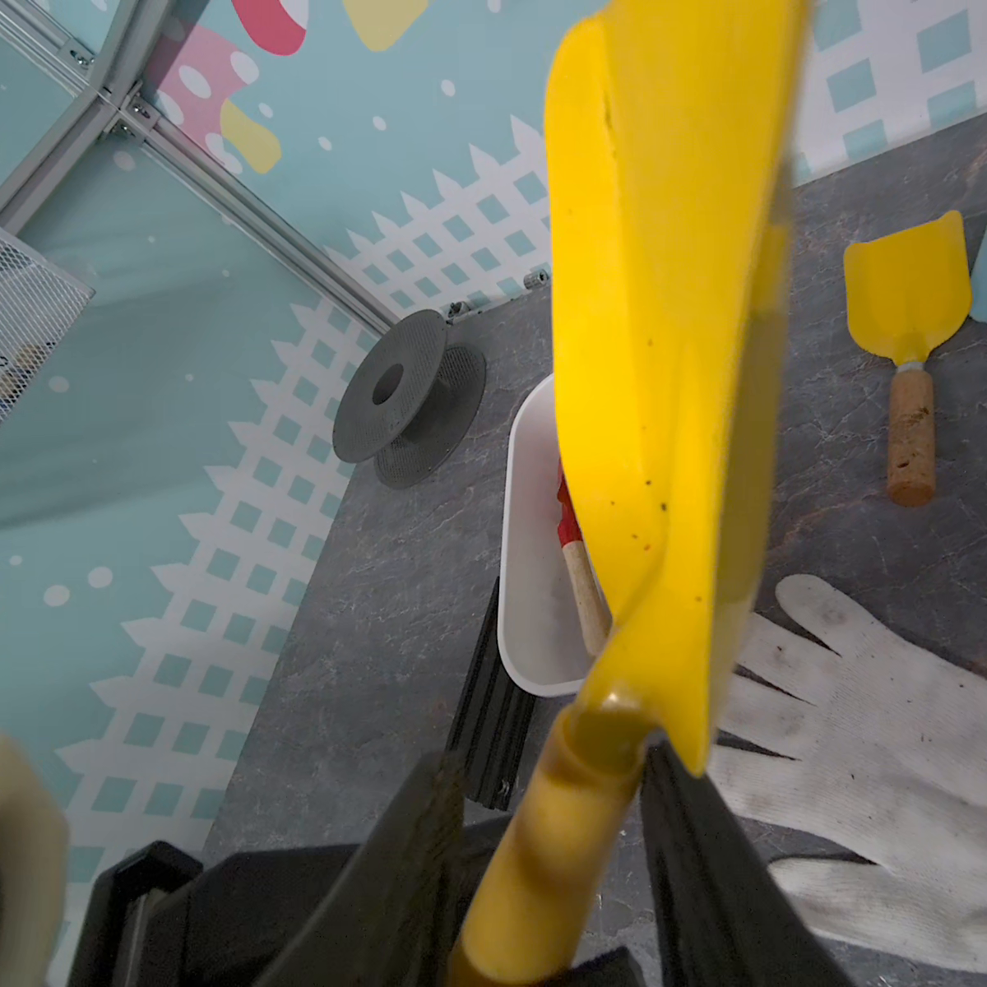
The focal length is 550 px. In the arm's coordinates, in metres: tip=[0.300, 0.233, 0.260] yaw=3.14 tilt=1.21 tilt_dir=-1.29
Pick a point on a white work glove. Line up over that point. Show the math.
White work glove: pixel (928, 771)
Going straight down, the gripper lands at: (564, 794)
Gap right in the image ≈ 0.034 m
Gap up in the image ≈ 0.039 m
Image right, in the arm's axes = (cos(yaw), sin(yaw)) = (cos(3.14), sin(3.14)) = (-1.000, 0.002)
Image up, in the arm's axes = (-sin(yaw), cos(yaw)) = (-0.002, -1.000)
Move = gap right * image right + gap up * image up = 0.034 * (-1.000, 0.002) + 0.039 * (-0.002, -1.000) = (-0.034, -0.039) m
Goal = tip + move = (0.300, 0.233) + (-0.034, -0.039) = (0.266, 0.194) m
Length of the move = sqrt((-0.034)^2 + (-0.039)^2) = 0.052 m
Lined up to begin with (within 0.02 m)? 0.052 >= 0.02, so no
